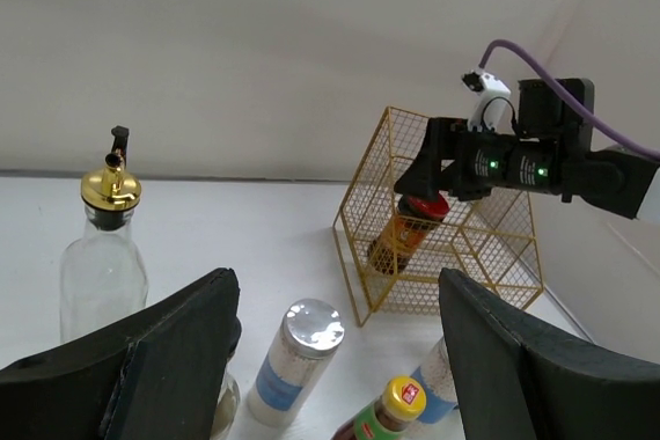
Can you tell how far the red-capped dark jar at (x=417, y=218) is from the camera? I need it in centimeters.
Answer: Its depth is about 61.5cm.
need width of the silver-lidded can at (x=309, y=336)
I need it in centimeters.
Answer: Close to 5.4cm.
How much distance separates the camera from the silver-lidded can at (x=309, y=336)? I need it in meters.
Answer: 0.405m, roughly.
